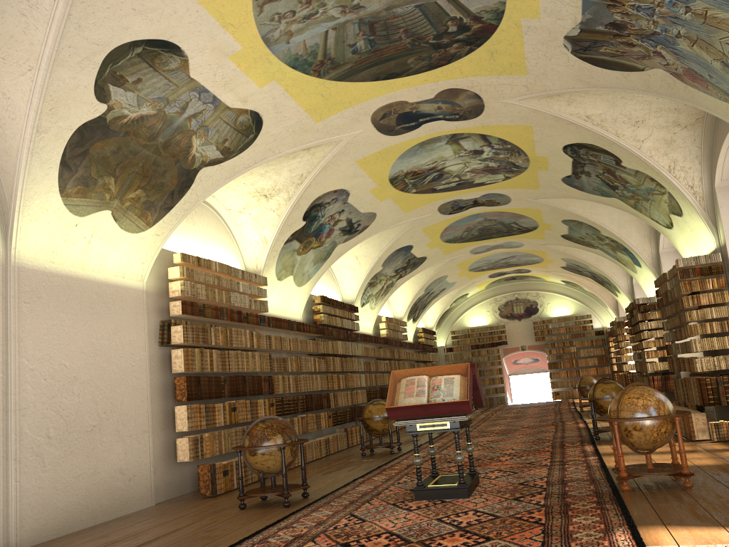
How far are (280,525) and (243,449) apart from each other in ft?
6.39

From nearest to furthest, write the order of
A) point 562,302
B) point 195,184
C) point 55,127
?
point 55,127 → point 195,184 → point 562,302

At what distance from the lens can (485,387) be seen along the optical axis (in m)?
39.4

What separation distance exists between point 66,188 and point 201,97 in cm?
262

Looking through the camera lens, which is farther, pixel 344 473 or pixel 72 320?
pixel 344 473

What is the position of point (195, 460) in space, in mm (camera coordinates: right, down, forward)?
(-3549, 3657, 13249)

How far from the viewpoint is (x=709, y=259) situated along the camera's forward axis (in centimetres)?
1334

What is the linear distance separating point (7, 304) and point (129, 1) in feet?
15.2

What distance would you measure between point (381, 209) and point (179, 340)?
8.63m

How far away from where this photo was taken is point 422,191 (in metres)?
18.9

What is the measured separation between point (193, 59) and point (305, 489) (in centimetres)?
721

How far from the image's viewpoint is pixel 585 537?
6420 millimetres

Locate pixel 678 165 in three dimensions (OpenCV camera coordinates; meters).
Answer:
(6.74, -2.59, 13.57)

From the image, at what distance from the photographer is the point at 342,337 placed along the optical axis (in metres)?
21.6

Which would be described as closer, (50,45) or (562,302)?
(50,45)

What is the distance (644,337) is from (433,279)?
39.1 ft

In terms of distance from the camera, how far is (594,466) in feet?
35.7

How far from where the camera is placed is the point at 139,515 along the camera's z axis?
35.0 feet

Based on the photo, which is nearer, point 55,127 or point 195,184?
point 55,127

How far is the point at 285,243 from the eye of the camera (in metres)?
16.9

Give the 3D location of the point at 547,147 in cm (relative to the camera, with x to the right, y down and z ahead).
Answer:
(446, -339, 1540)

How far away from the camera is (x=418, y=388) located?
375 inches

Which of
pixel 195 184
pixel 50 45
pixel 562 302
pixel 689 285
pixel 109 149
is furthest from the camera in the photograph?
pixel 562 302
